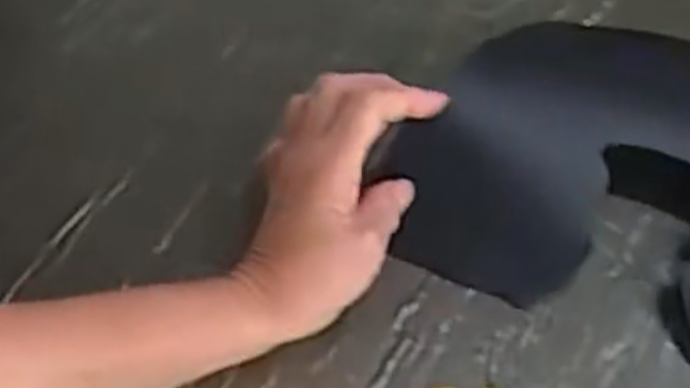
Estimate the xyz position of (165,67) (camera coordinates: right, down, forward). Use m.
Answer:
(-0.111, -0.079, 0.636)

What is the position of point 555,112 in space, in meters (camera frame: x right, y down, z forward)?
(0.110, -0.042, 0.532)

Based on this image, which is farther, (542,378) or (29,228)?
(29,228)

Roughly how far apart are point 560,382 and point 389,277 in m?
0.098

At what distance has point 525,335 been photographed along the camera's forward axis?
48.9 centimetres

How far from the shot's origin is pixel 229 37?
24.94 inches

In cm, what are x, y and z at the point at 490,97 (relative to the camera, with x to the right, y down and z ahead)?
(7.6, -5.0, 53.4)

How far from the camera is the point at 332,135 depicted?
0.465m

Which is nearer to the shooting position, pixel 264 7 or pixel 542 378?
pixel 542 378

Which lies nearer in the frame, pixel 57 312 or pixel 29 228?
pixel 57 312

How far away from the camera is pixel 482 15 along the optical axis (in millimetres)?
620

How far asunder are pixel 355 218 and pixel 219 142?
17.6 centimetres

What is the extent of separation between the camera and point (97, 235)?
0.630 m

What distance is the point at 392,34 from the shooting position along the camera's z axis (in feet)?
1.988

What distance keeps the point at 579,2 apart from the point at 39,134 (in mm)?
344

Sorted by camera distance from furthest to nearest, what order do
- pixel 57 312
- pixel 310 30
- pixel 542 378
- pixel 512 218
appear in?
pixel 310 30 > pixel 512 218 > pixel 542 378 > pixel 57 312

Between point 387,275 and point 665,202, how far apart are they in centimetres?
15.0

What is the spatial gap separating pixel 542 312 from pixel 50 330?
233 millimetres

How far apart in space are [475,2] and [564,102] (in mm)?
118

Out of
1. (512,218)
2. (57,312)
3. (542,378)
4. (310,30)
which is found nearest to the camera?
(57,312)

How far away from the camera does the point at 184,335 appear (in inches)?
17.01

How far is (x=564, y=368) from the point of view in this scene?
0.478m

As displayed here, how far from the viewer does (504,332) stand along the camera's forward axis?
1.611ft
